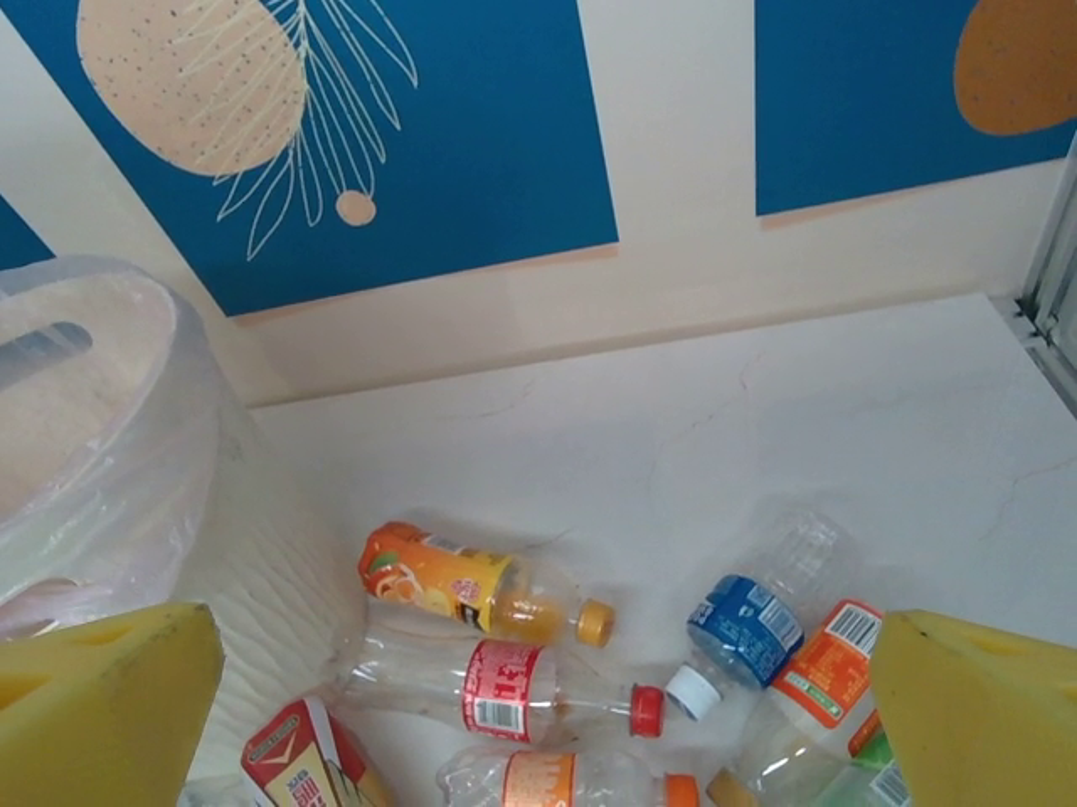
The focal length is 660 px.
> If a robot used the orange-label bottle at (x=441, y=580)'s position as its estimate of where the blue-label bottle at (x=749, y=619) is, which way would that estimate be off in the image, left or right?
left
> Which horizontal direction in the camera image points from the orange-label bottle at (x=441, y=580) toward the blue-label bottle at (x=749, y=619): left or right?
right
